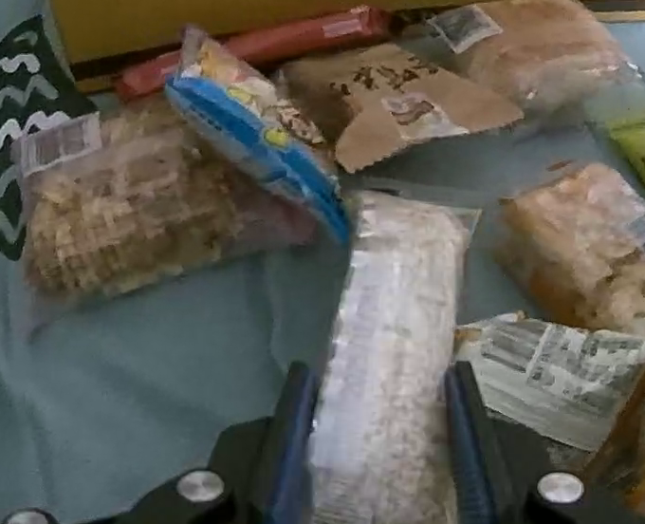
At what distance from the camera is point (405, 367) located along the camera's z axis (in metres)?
0.118

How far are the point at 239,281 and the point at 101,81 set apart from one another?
117mm

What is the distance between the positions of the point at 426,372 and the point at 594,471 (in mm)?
63

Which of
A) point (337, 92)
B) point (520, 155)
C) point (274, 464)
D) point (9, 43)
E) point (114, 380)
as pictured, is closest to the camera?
point (274, 464)

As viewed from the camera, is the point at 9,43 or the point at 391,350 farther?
the point at 9,43

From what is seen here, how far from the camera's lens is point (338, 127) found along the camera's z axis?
7.50 inches

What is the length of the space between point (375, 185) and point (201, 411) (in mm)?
102

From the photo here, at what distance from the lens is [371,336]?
0.403ft

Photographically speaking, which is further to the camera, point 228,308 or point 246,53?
point 246,53

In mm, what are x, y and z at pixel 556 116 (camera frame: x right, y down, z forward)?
(96, -60, 222)

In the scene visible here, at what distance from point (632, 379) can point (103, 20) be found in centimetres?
22.4

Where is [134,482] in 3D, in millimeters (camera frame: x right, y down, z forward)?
(-55, 64, 155)

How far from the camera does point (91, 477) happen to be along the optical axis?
0.155 metres

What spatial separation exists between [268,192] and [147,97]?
66 mm

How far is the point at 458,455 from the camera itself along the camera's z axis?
0.097 m

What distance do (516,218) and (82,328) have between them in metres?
0.147

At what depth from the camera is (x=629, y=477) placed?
0.131 meters

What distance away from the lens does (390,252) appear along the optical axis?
0.137 meters

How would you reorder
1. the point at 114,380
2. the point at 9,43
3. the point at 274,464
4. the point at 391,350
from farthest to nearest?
1. the point at 9,43
2. the point at 114,380
3. the point at 391,350
4. the point at 274,464

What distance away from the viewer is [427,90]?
0.192 m

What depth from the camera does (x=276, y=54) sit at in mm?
219

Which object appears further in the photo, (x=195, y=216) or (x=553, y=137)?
(x=553, y=137)

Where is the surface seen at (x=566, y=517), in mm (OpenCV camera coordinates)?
(32, 35, 69)
